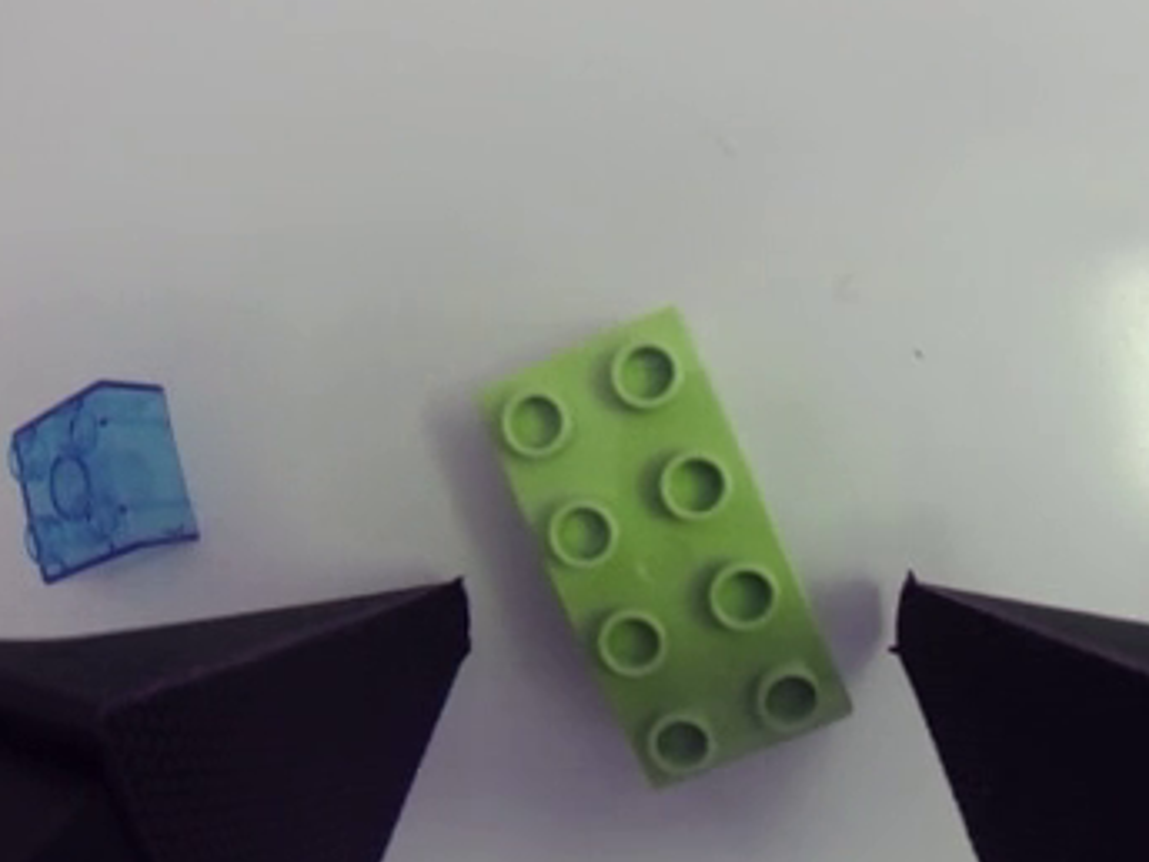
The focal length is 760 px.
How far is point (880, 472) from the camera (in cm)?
11.8
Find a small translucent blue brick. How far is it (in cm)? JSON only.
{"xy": [95, 479], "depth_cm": 10.5}
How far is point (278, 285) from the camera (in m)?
0.124
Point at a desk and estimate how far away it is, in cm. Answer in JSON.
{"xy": [1080, 128], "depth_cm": 12.0}
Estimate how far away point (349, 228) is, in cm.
12.4
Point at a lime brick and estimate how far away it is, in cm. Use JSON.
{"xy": [663, 542], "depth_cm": 9.9}
